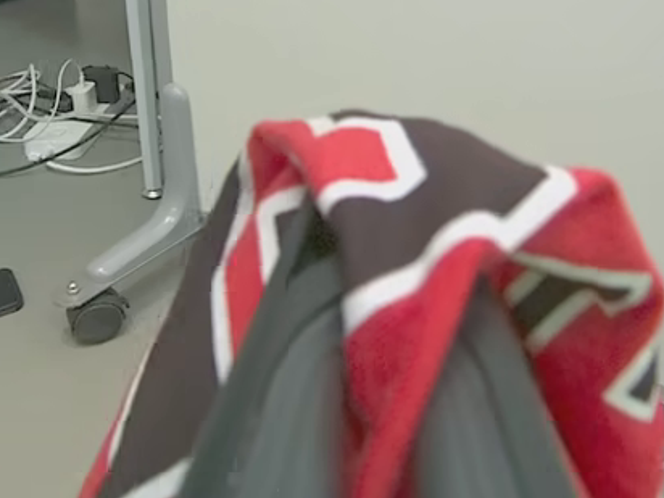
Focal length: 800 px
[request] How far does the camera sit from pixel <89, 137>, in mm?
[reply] Close to 1334 mm.
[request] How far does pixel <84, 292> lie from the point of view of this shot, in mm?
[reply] 908 mm, roughly.
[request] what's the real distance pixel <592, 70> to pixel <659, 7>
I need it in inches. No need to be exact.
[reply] My estimate is 3 in.
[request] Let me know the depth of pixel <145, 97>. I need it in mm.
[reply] Somewhere near 1124 mm.
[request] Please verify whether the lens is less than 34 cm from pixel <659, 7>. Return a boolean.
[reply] false
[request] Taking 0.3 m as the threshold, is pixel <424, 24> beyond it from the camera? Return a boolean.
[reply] true
